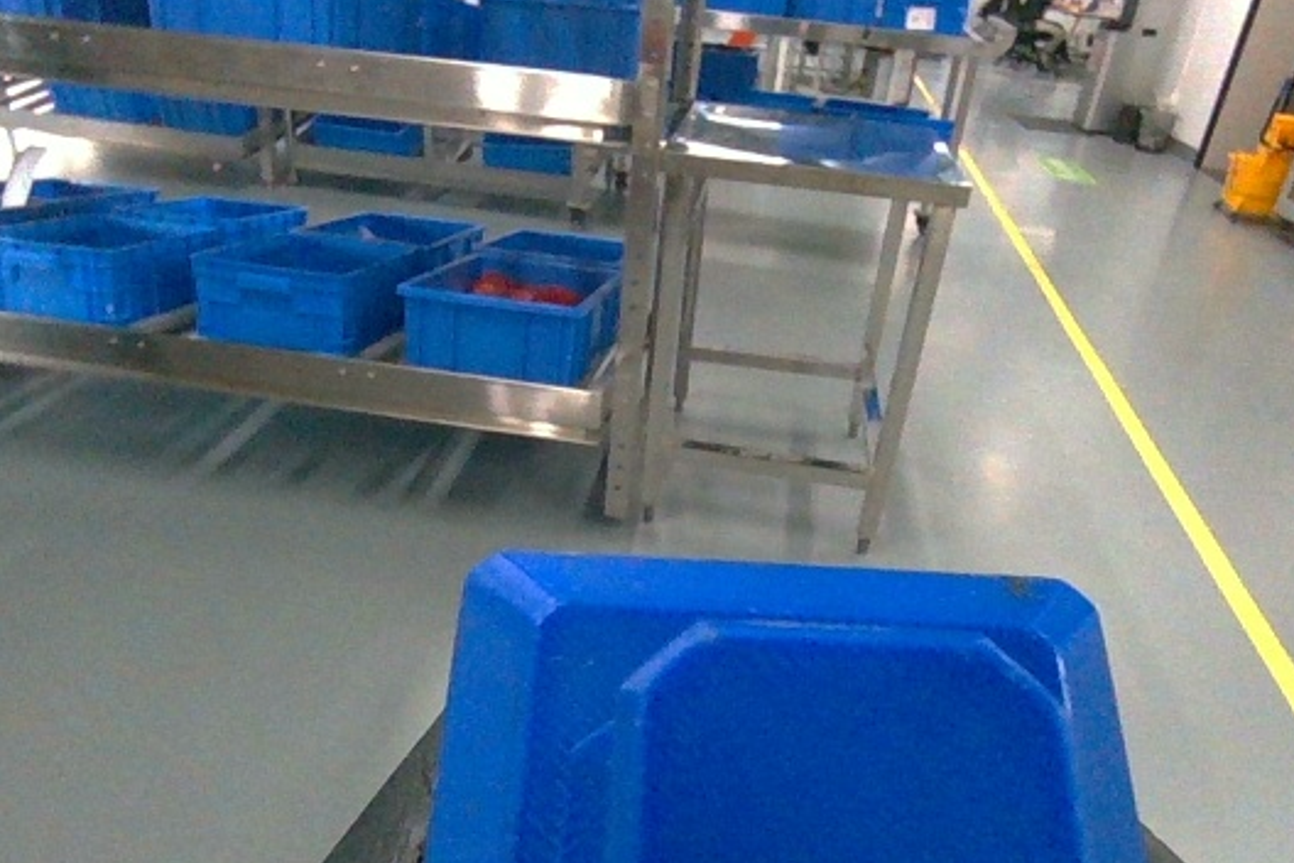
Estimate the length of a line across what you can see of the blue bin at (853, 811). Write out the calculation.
Real size ≈ 4.8 cm
Opposite edges: (435, 811), (1135, 811)
Apparent size = 1135 - 435 = 700 px
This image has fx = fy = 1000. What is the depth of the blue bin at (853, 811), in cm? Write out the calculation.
Depth = focal length * real size / apparent size = 1000 * 4.8 / 700 = 6.9 cm
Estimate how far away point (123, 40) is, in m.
1.63
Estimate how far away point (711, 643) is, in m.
0.07
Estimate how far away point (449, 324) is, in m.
1.84
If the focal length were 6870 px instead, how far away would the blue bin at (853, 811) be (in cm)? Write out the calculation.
Depth = focal length * real size / apparent size = 6870 * 4.8 / 700 = 47.1 cm
